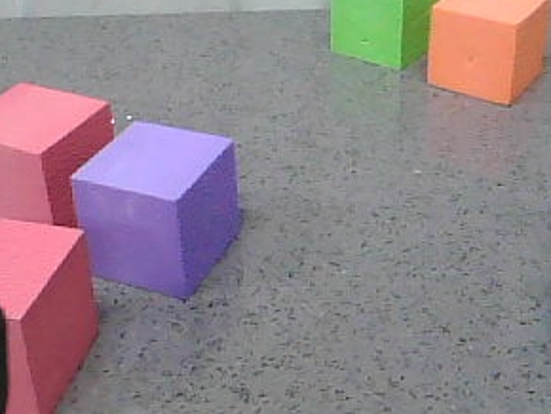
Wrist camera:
Operator: If you removed whichever of the rough block at (x=35, y=272) or the purple cube at (x=156, y=194) is further left in the image, which would remain? Return JSON.
Robot: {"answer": "the purple cube"}
Operator: Would moving the purple cube at (x=156, y=194) a bit to the right, as the camera sees it, bring it sideways closer to the rough block at (x=35, y=272)? Return JSON.
Robot: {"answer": "no"}
Operator: If you convert top-origin pixel y to y-up coordinates using y' = height - y, which has the smaller y', the purple cube at (x=156, y=194) or the rough block at (x=35, y=272)? Return JSON.
Robot: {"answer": "the rough block"}
Operator: Suppose the wrist-camera picture is spun 180 degrees. Of the rough block at (x=35, y=272) or the smoother block at (x=491, y=29), which ends up closer to the image's top? Return JSON.
Robot: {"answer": "the rough block"}
Operator: Would turning the camera right swing it away from or toward the smoother block at (x=491, y=29)? Return JSON.
Robot: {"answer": "toward"}
